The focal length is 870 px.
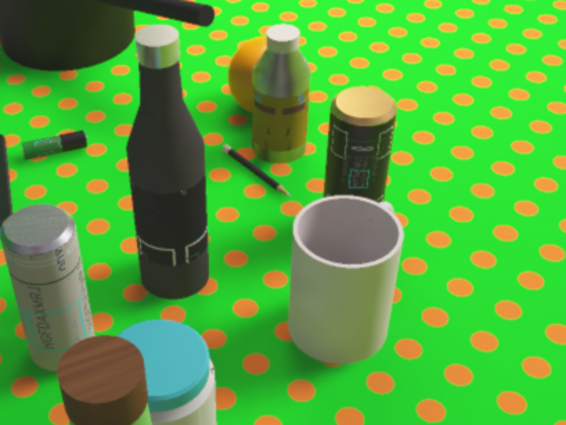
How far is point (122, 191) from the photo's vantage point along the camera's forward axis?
2.744 ft

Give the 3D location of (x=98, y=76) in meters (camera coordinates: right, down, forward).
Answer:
(-0.211, -0.156, 0.993)

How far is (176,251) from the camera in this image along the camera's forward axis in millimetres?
694

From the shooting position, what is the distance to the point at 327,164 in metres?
0.751

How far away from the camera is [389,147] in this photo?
73.2cm

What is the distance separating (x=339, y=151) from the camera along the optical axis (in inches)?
28.59

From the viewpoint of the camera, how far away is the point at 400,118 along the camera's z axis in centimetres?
94.0

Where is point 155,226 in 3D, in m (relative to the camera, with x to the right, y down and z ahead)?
(-0.100, 0.011, 0.677)

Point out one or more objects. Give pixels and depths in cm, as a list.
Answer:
- can (47, 280): 59.6 cm
- pot (72, 15): 96.0 cm

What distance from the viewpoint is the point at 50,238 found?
584 millimetres

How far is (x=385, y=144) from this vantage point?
0.722 metres

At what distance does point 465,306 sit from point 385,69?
1.205ft

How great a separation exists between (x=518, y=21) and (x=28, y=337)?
0.730 metres
